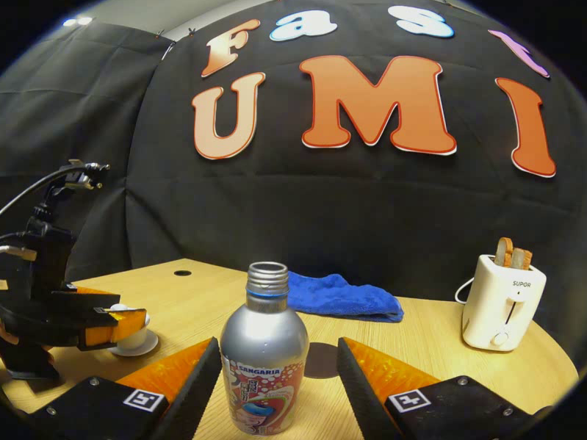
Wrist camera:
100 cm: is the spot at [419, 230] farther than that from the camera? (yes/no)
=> No.
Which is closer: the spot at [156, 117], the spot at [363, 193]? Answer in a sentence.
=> Of the two, the spot at [156, 117] and the spot at [363, 193], the one nearest the camera is the spot at [363, 193].
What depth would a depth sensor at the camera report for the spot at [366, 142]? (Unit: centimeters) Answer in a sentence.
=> The distance between the lens and the spot at [366, 142] is 45.8 cm.
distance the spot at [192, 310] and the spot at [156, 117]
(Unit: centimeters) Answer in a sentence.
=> Taking depth into account, the spot at [192, 310] and the spot at [156, 117] are 77.8 cm apart.
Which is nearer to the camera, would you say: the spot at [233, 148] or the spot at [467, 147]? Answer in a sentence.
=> Between the spot at [233, 148] and the spot at [467, 147], the one that comes first in depth is the spot at [467, 147].
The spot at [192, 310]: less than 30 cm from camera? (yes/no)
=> No.
